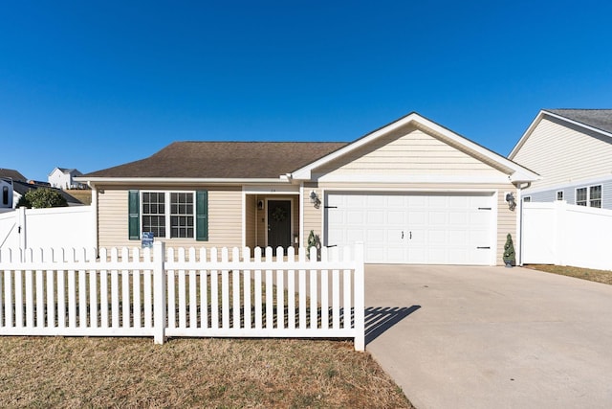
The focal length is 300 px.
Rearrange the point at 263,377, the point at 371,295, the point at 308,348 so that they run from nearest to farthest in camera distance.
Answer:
the point at 263,377
the point at 308,348
the point at 371,295

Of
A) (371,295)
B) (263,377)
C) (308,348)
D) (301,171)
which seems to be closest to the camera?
(263,377)

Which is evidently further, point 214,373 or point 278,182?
point 278,182

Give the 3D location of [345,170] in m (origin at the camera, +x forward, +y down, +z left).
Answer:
(8.62, -1.00, -1.15)

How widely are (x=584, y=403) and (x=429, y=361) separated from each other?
3.67ft

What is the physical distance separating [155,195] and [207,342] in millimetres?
7352

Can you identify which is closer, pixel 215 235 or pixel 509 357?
pixel 509 357

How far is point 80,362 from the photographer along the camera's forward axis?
2.84 metres

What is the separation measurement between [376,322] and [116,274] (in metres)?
3.19

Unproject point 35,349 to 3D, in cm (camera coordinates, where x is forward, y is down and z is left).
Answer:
(312, 152, 284)

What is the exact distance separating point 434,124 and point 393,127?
3.66 ft

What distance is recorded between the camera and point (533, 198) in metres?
14.5

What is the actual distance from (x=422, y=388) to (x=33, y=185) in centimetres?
4814

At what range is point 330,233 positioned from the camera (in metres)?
8.64

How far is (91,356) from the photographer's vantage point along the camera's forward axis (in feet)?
9.73

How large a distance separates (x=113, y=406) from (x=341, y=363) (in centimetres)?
189

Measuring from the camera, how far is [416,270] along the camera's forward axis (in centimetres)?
769

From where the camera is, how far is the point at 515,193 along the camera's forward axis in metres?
8.44

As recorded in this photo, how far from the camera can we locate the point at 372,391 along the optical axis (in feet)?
7.91

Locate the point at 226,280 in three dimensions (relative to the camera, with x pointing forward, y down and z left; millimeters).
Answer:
(3570, 909, 961)

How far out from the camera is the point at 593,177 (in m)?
10.8

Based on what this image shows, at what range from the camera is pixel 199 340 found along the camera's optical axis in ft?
10.9

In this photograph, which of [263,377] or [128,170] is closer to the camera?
[263,377]
